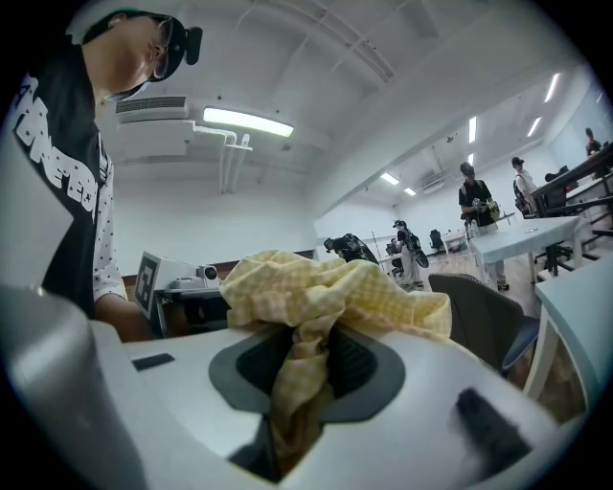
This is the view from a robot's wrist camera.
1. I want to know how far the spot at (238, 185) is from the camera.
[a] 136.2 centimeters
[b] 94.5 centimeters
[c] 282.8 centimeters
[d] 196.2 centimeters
[c] 282.8 centimeters
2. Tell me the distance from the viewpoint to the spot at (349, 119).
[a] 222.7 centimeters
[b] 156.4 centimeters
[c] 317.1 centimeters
[a] 222.7 centimeters
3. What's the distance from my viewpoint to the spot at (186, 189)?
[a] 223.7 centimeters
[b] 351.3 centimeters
[a] 223.7 centimeters
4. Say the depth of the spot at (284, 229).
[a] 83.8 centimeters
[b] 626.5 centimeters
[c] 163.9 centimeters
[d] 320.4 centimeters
[d] 320.4 centimeters
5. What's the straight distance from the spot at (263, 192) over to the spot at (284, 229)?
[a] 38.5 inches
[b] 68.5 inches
[a] 38.5 inches
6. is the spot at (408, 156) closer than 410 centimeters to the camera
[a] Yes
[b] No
[a] Yes
